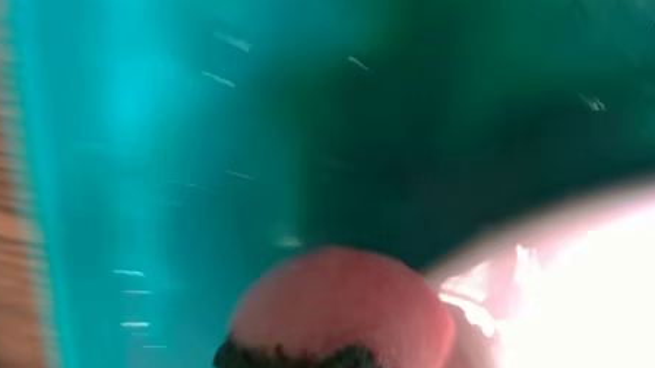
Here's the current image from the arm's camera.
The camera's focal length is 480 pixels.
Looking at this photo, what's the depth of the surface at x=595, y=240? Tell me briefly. Somewhere near 9.6 centimeters.
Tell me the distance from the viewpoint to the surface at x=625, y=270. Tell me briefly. The camera is 9.7 centimeters from the surface at x=625, y=270.
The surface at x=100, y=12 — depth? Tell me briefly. It's 10.8 centimeters away.
